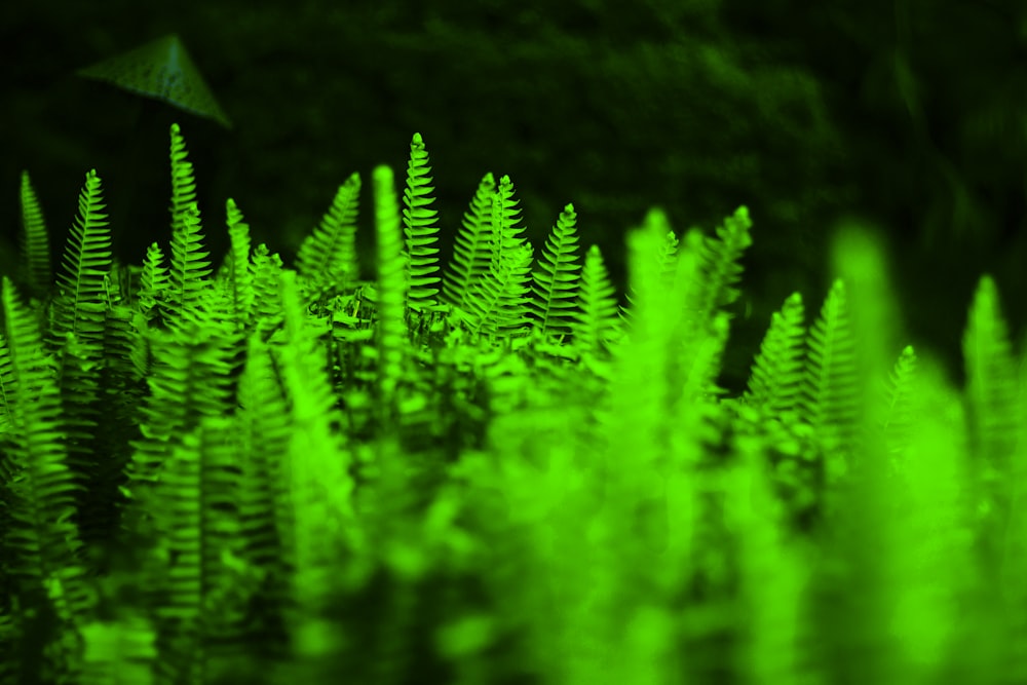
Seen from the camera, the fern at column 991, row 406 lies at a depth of 5.1 feet.
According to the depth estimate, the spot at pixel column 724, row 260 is 5.4 feet from the camera.
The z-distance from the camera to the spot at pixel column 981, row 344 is 5.0 feet.
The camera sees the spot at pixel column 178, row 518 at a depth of 4.9 feet.
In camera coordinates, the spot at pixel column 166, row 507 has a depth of 4.9 feet.
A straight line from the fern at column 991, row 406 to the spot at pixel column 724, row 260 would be 1.0 feet long.
